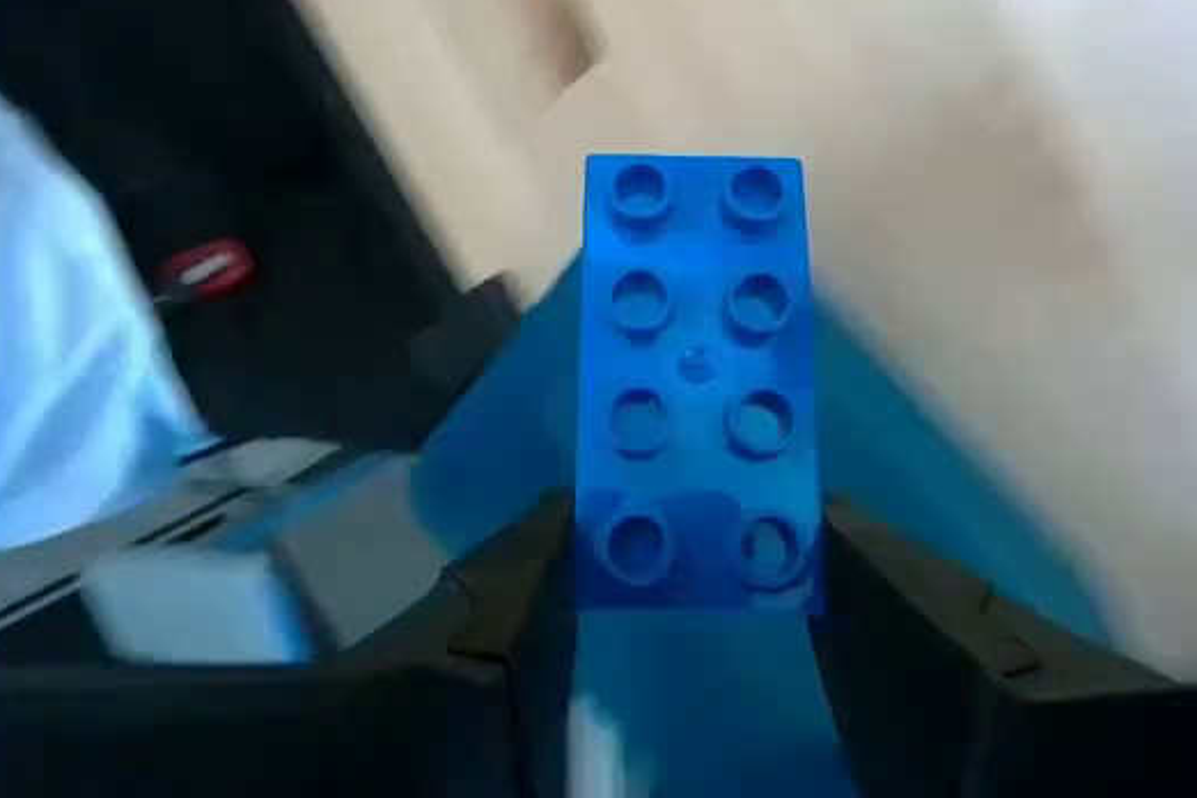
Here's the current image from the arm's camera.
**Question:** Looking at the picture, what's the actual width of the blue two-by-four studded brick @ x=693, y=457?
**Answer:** 3 cm

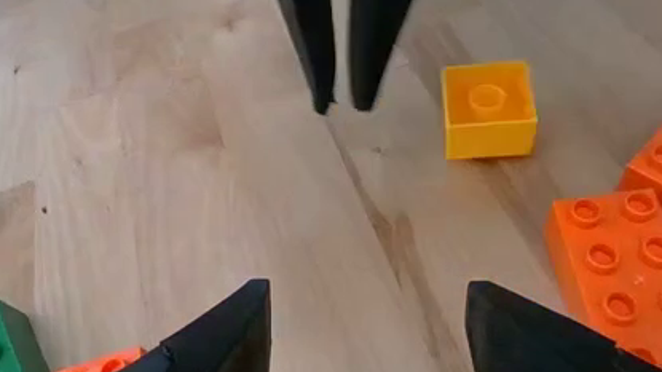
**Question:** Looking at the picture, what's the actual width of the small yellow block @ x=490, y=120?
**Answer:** 3 cm

